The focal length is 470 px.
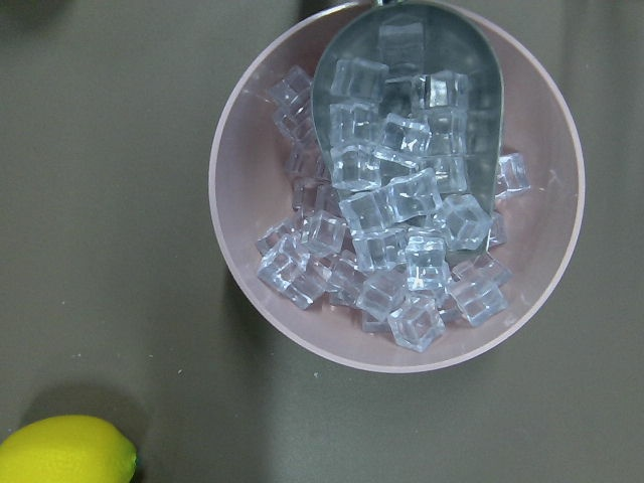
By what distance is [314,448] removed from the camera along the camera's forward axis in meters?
0.34

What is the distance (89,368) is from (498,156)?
311 mm

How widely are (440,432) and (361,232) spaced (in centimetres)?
17.9

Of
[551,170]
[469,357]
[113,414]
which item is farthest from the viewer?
[113,414]

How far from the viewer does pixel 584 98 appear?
347 mm

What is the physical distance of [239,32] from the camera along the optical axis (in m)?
0.34

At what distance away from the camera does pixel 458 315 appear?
27.2 centimetres

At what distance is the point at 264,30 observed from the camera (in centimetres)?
34.3

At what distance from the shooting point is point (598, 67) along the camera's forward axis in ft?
1.14

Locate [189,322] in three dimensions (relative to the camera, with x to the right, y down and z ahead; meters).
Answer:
(-0.097, 0.060, 0.339)

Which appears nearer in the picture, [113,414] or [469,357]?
[469,357]

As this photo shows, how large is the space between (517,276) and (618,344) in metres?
0.14

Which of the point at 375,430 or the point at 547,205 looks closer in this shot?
the point at 547,205

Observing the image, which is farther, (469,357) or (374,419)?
(374,419)

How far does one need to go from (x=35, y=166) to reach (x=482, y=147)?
30.8cm

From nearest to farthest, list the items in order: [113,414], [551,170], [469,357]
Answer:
[469,357], [551,170], [113,414]

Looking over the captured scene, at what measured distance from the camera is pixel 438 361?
0.820ft

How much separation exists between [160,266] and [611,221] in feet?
1.10

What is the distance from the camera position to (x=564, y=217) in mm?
258

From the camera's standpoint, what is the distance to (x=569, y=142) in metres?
0.25

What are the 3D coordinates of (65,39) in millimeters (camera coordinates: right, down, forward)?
(-189, -147, 340)

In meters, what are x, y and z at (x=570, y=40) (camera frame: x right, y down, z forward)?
(0.185, -0.149, 0.347)

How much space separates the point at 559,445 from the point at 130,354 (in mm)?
324
